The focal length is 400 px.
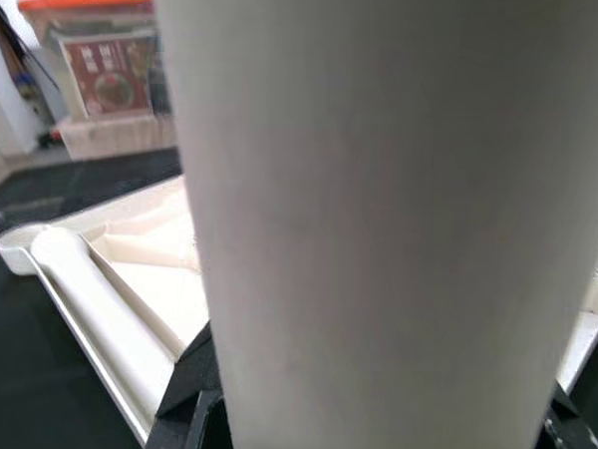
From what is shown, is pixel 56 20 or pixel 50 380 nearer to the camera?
pixel 50 380

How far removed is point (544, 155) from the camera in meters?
0.043

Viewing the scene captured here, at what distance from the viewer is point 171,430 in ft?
0.205

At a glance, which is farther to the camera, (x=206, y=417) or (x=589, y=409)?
(x=589, y=409)

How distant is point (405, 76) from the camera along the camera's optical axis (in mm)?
42

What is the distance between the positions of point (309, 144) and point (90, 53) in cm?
103.3

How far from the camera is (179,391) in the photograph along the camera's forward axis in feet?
0.224

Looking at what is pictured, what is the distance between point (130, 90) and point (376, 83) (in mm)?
1027

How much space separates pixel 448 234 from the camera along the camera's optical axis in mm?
46

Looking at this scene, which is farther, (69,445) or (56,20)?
(56,20)

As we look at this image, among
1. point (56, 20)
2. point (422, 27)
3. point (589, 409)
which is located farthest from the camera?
point (56, 20)

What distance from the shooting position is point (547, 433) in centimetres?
6.0

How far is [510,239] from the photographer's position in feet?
0.149

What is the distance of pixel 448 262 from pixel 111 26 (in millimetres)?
1033

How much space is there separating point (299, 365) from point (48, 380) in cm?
32.6

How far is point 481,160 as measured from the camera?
0.043 metres

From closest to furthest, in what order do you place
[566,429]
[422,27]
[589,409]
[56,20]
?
[422,27]
[566,429]
[589,409]
[56,20]

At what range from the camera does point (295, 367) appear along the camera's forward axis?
5.7 cm

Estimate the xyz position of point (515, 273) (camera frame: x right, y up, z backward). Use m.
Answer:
(0.026, -0.006, -0.047)

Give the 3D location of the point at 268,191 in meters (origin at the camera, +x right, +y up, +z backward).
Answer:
(-0.004, 0.004, -0.048)

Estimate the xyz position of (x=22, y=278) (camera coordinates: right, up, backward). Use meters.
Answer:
(-0.288, -0.057, -0.422)

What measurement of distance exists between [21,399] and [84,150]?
780mm
